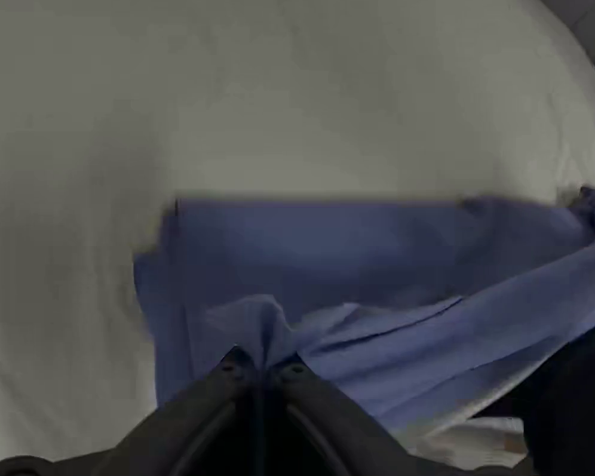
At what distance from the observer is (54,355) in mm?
140

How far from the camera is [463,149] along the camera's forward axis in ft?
1.04

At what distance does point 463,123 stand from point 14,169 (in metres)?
0.41

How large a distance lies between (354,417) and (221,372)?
0.04 meters

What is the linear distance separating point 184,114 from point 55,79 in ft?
0.34

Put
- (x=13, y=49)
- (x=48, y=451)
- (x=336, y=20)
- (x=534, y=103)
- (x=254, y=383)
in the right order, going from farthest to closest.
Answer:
(x=534, y=103) → (x=336, y=20) → (x=13, y=49) → (x=48, y=451) → (x=254, y=383)

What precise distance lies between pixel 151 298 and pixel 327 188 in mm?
138

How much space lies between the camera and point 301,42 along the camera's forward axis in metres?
0.28

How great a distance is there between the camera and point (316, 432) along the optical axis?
2.74 inches

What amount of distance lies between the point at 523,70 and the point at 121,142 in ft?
2.10

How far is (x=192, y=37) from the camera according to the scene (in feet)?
0.77

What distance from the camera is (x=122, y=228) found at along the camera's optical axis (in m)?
0.17

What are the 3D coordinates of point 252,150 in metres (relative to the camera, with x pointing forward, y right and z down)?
(0.222, -0.030, -0.059)

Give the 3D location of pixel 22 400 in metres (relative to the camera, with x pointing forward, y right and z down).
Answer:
(0.125, -0.140, 0.090)

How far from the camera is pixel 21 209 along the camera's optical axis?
0.499ft

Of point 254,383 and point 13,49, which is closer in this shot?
point 254,383

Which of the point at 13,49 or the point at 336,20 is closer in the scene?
the point at 13,49

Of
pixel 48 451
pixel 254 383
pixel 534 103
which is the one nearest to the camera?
pixel 254 383

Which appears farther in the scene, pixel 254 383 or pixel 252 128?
pixel 252 128

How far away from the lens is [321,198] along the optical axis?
0.759 ft

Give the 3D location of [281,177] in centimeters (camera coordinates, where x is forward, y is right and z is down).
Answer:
(22.4, -1.1, -4.1)

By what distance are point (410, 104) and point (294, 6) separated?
154 millimetres

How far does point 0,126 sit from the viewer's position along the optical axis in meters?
0.16
